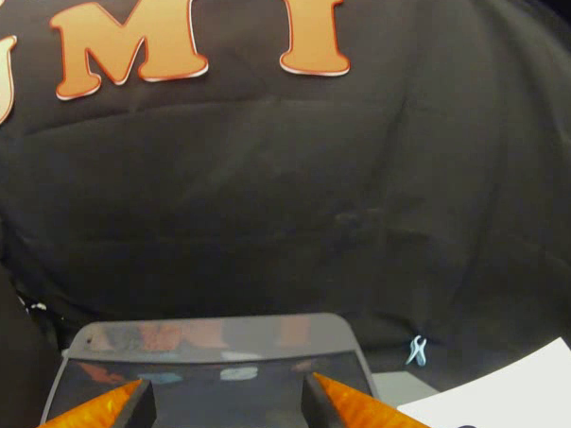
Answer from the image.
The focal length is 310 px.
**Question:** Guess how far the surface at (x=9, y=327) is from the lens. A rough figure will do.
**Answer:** 0.23 metres.

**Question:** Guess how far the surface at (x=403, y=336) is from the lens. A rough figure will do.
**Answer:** 1.08 metres.

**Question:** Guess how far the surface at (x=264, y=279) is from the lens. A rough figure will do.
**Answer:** 0.91 metres.

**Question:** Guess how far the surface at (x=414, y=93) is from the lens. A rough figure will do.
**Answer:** 0.70 metres.

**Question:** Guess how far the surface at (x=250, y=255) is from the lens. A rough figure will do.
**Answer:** 0.86 metres.

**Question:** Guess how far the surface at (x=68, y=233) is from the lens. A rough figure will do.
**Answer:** 0.78 metres.

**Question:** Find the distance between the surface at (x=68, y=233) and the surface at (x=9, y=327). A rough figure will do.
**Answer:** 0.65 metres.

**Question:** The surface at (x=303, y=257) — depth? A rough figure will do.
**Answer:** 0.89 metres.

